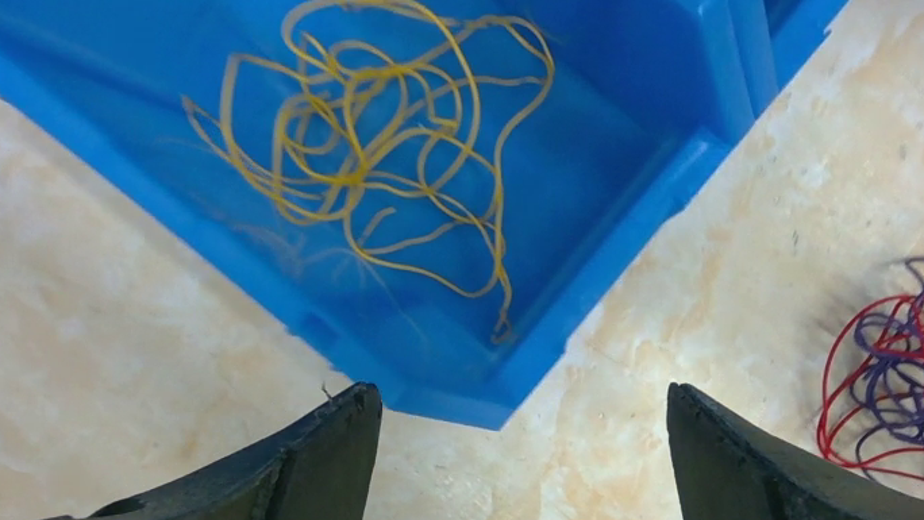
Prompt: What is the Euclidean distance from the gripper fingertips to the blue bin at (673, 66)? Measure in centimetres.
Response: 12.6 cm

